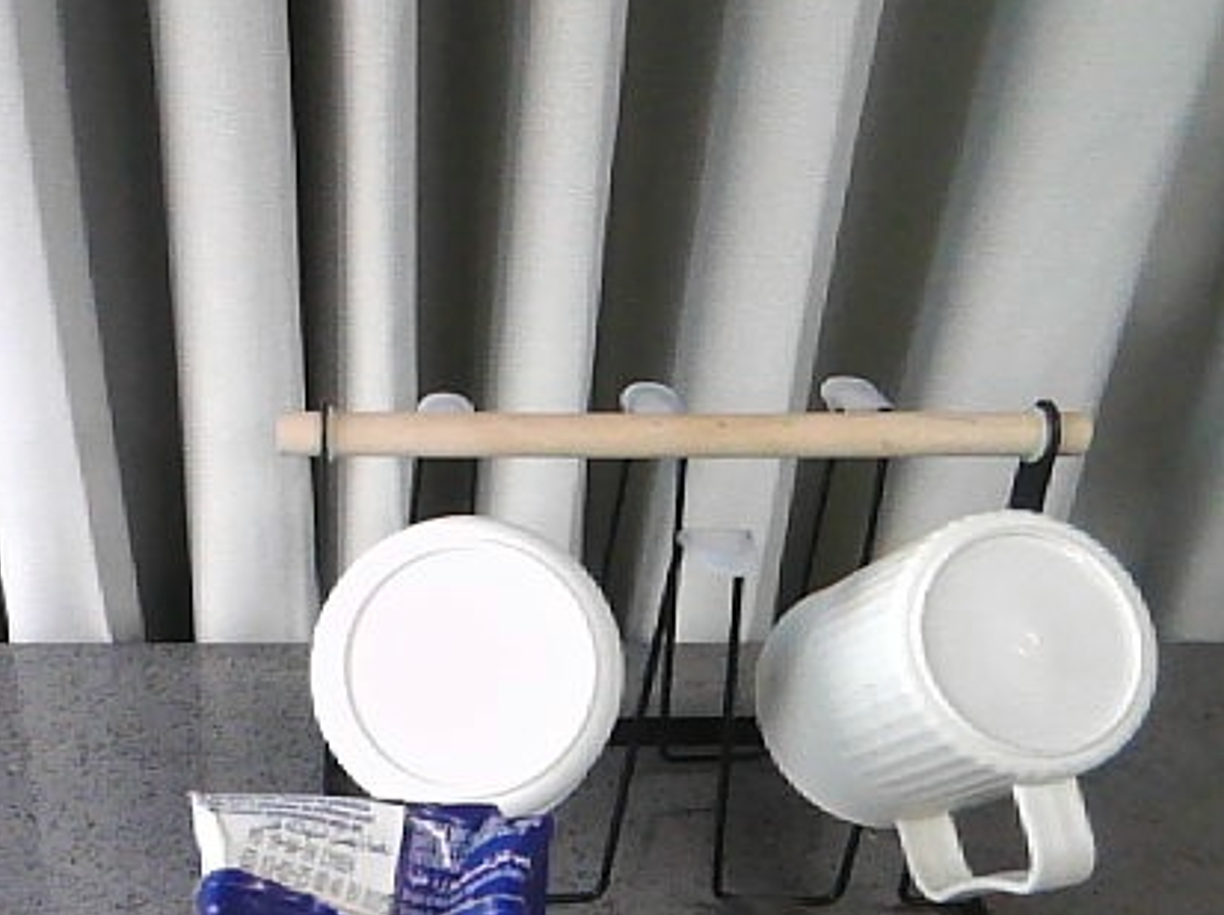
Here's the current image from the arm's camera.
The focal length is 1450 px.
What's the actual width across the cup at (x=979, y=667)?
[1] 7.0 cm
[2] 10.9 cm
2
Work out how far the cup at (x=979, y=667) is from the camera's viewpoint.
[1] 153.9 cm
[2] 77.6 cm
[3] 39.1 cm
3
